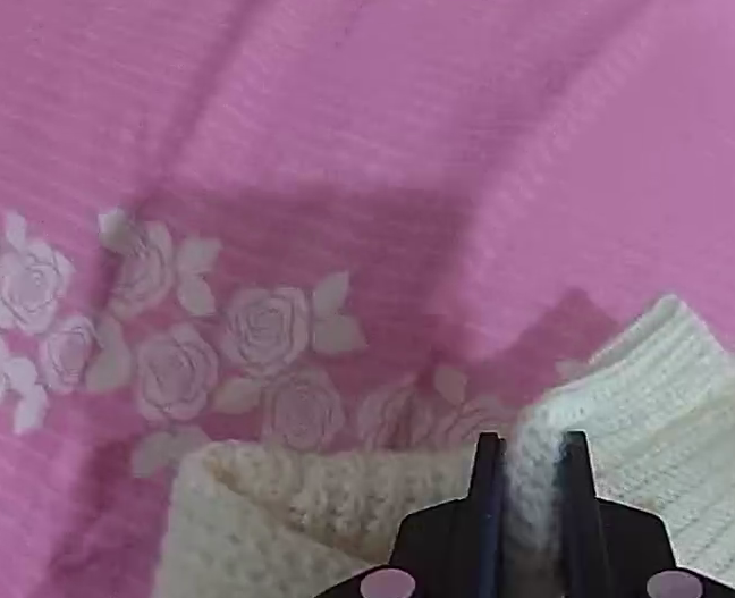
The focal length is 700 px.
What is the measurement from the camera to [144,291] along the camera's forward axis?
0.17 m

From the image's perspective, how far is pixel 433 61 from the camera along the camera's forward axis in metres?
0.20

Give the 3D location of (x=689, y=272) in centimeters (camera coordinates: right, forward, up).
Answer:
(8.9, 17.8, 0.7)

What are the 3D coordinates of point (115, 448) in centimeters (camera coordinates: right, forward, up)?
(-6.3, 16.0, -3.6)

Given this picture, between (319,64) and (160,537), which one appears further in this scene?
(319,64)

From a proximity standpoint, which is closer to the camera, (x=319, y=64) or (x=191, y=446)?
(x=191, y=446)

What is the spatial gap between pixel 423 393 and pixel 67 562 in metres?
0.10

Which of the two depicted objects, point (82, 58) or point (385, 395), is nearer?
point (385, 395)

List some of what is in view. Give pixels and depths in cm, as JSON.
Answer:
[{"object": "pink sheet", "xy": [307, 45], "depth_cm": 19.6}]

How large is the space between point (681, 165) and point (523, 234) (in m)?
0.06

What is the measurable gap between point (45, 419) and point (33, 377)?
0.44 inches

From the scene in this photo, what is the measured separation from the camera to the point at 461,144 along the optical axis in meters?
0.19

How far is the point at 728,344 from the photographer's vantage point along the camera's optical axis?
17.3cm

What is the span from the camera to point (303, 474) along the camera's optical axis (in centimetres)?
14.4

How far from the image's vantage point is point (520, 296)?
0.573 feet

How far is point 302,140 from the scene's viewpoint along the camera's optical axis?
0.610ft

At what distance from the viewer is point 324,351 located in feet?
0.55

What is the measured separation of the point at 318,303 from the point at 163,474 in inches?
2.23
